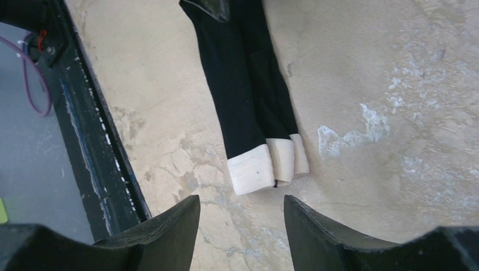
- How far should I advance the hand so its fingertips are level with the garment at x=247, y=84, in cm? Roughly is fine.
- roughly 12 cm
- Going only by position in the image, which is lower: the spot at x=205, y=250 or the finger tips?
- the spot at x=205, y=250
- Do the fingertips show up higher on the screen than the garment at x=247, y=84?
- no
